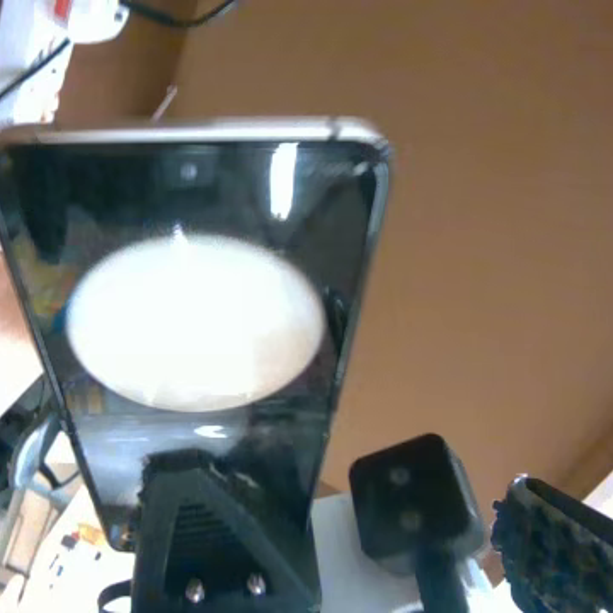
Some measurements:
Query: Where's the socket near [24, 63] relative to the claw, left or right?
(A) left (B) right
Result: (A) left
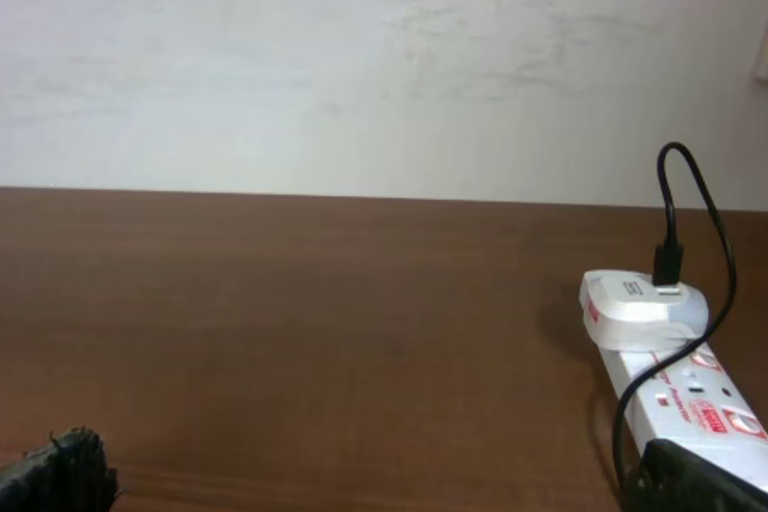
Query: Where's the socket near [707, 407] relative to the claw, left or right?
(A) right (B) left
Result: (A) right
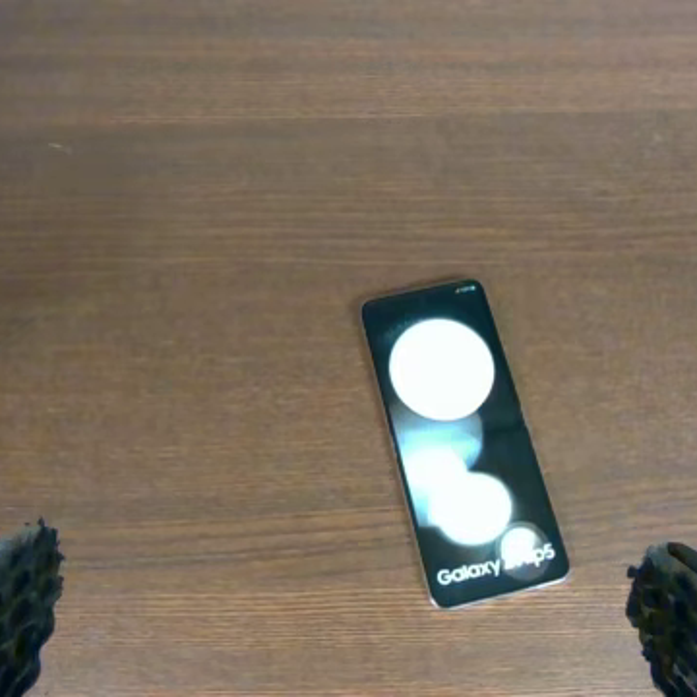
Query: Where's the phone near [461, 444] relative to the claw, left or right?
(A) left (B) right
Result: (B) right
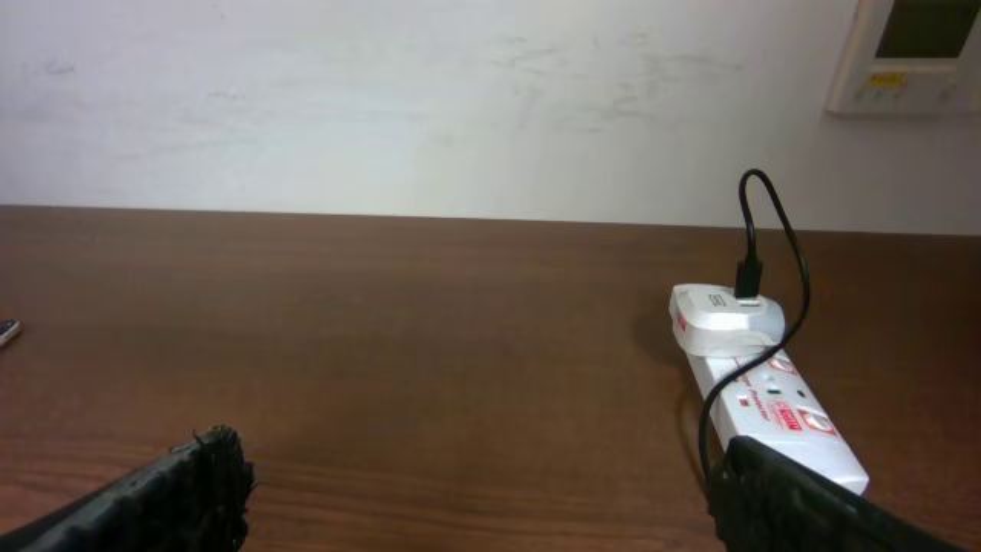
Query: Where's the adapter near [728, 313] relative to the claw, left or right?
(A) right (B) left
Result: (A) right
